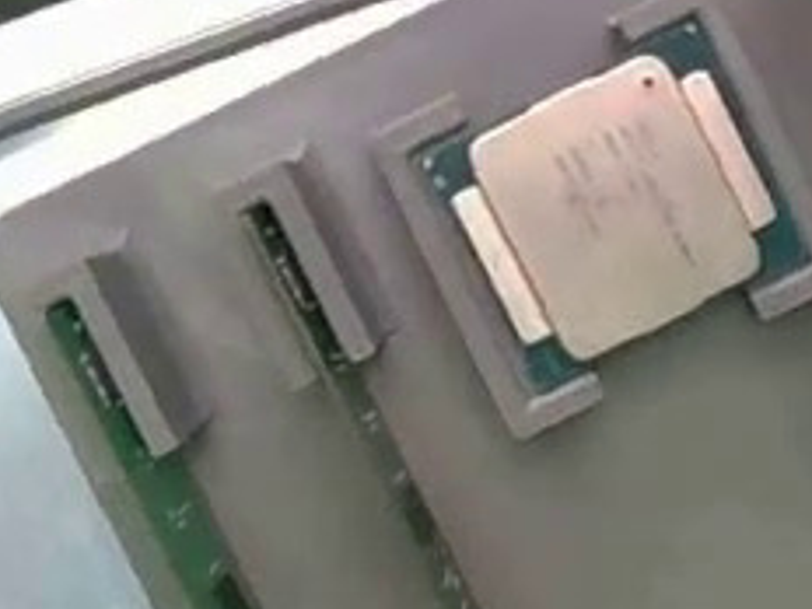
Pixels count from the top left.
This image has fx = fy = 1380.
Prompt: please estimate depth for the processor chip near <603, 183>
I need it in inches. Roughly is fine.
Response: The processor chip near <603, 183> is at a depth of 9 inches.

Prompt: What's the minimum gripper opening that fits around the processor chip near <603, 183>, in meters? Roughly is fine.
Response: The real-world width of the processor chip near <603, 183> is close to 0.04 meters.

